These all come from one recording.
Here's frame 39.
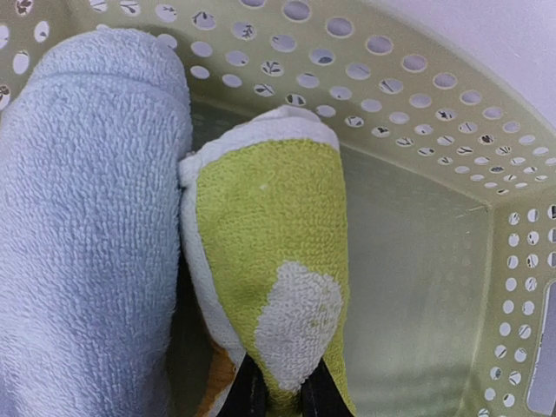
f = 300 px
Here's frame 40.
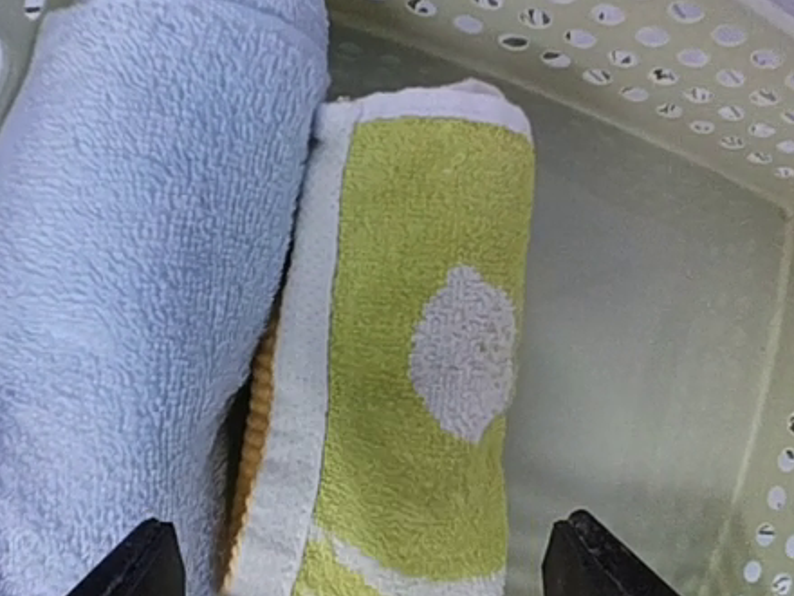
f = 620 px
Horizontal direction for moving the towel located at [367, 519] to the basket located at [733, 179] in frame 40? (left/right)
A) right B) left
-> A
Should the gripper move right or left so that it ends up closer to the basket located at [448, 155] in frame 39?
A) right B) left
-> A
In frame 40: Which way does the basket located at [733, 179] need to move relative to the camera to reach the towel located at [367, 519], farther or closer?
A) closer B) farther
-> A
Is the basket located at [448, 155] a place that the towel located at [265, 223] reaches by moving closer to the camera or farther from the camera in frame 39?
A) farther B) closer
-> A
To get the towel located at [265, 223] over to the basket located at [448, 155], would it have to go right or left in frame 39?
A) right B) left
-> A
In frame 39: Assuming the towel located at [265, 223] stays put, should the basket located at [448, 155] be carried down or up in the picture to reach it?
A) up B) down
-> B
